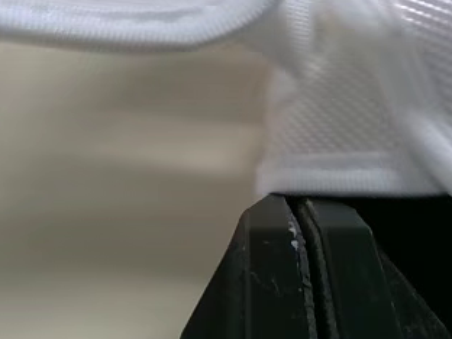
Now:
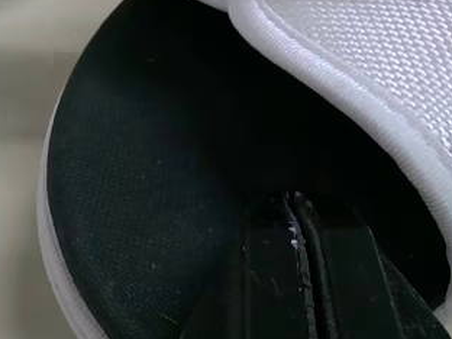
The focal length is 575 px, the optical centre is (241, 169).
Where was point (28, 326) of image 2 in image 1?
out of view
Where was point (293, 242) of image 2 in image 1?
on the gripper
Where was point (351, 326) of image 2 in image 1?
on the gripper
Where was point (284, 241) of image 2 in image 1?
on the gripper
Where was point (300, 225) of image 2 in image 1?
on the gripper
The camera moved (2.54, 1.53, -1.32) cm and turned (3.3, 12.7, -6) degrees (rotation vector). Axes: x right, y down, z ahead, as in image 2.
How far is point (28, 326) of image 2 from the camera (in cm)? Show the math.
In image 1: out of view, so can't triangulate
Estimated depth ≈ 11.7 cm
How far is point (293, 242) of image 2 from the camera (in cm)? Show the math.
In image 1: it moves with the camera, so can't triangulate
Estimated depth ≈ 7.4 cm
